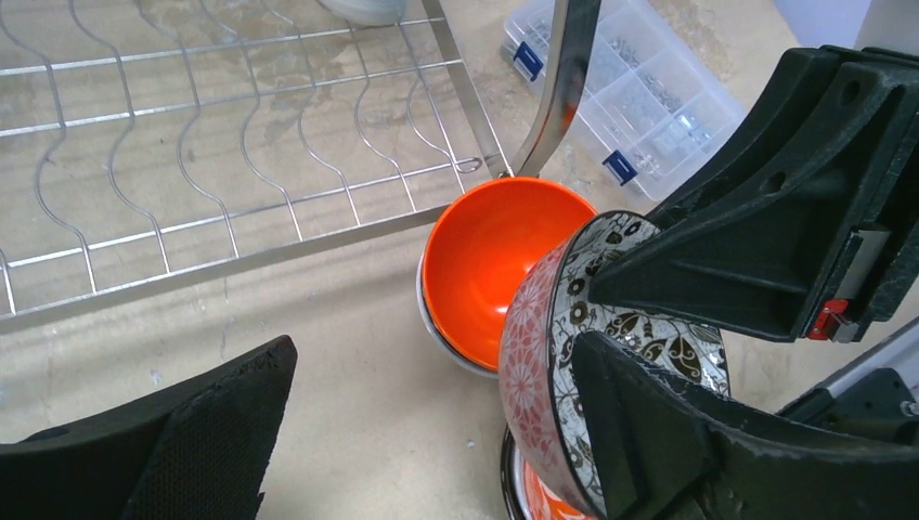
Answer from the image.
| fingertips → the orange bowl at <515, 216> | 15.7 cm |
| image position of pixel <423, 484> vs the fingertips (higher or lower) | Lower |
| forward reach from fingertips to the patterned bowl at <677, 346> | 2.8 cm |
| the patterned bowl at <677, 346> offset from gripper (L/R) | Right: 10.0 cm |
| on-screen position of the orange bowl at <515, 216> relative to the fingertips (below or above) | Above |
